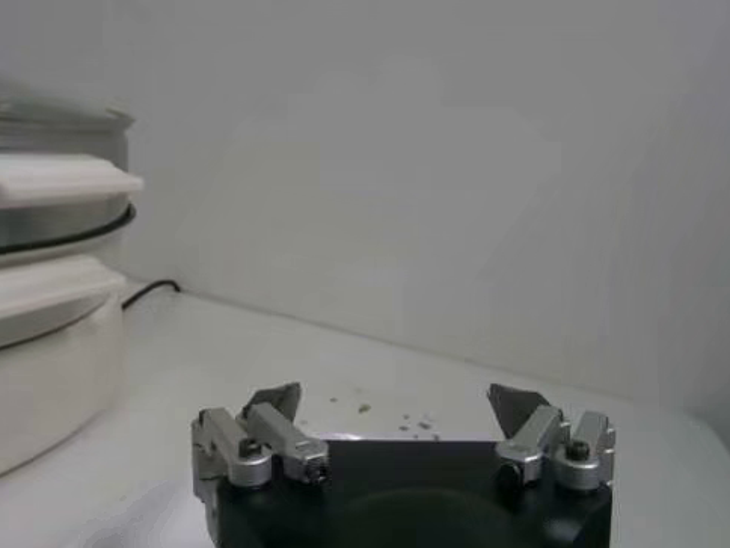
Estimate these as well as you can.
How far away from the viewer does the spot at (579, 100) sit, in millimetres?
462 millimetres
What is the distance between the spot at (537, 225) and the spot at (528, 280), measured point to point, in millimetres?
57 millimetres
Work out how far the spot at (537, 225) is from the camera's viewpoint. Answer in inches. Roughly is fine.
20 inches
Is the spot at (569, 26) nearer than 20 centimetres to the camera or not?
No
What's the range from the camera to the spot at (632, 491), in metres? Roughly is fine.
0.37 metres
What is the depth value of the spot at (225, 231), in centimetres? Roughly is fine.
61 centimetres
